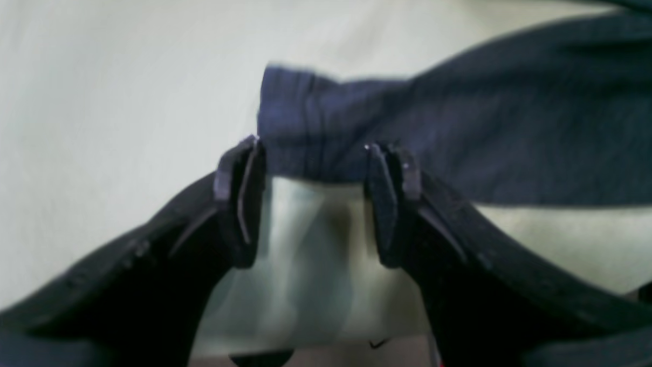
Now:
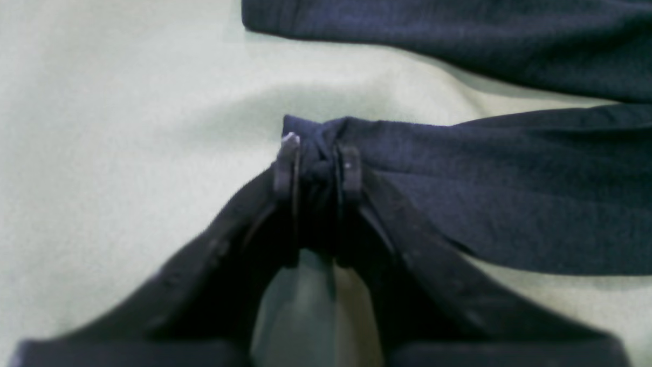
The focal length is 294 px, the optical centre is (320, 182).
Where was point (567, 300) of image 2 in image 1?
[581, 236]
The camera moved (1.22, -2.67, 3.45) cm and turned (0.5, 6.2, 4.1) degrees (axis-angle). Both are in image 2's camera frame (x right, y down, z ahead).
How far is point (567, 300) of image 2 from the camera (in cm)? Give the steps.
Match in image 1: (581, 236)
Lens distortion: small
Corrected for the turn = (581, 236) rotated by (-0.5, -6.2, -4.1) degrees = (532, 218)
Disparity in y = 218 - 300 = -82 px
Pixels from centre = 218 - 182 = 36 px
Depth = (focal length · move down - pixels from centre · move ahead) / disparity = (294 · (-2.67) - 36 · 3.45) / (-82) = (-784.98 - 124.2) / (-82) = -909.18 / (-82) = 11.1 cm
